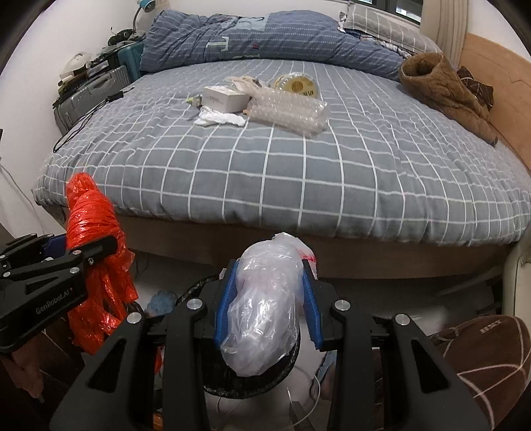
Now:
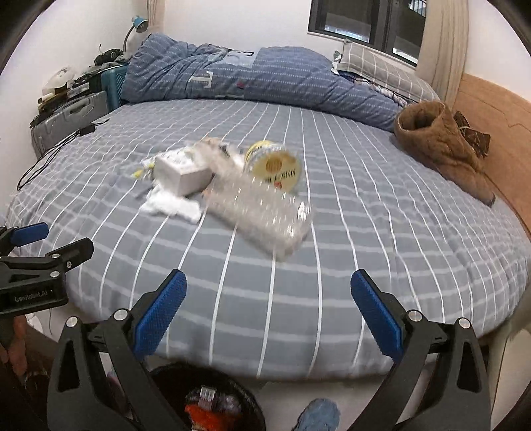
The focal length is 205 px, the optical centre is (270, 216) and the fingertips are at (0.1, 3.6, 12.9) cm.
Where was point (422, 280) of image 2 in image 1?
[423, 167]
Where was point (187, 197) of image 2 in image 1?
[232, 113]
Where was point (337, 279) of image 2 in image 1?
[351, 151]
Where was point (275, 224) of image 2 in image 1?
[303, 118]
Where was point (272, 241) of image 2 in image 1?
[302, 128]
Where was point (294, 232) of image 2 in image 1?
[317, 122]
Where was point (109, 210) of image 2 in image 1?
[165, 129]
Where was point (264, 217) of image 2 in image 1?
[294, 114]
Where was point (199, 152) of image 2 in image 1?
[238, 83]
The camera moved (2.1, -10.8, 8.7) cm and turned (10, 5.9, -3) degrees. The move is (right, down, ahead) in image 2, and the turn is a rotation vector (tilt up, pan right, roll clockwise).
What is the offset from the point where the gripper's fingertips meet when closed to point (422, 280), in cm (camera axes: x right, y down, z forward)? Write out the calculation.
Same point in image 1: (423, 167)
Lens distortion: too large to triangulate
Depth by eye ≈ 21.5 cm
Right of the camera ≈ 21.1 cm
Down from the camera ≈ 8.9 cm
From the fingertips = (right, down, depth) − fingertips = (21.1, 8.9, 21.5) − (0.1, 3.6, 12.9) = (21.0, 5.3, 8.6) cm
Would the fingertips close on that exact spot? no
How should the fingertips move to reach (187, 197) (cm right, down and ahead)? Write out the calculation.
Same point in image 1: (232, 113)
Lens distortion: too large to triangulate
Depth by eye ≈ 29.1 cm
Right of the camera ≈ -12.5 cm
Down from the camera ≈ -2.9 cm
From the fingertips = (right, down, depth) − fingertips = (-12.5, -2.9, 29.1) − (0.1, 3.6, 12.9) = (-12.6, -6.5, 16.2) cm
Would the fingertips close on that exact spot? no
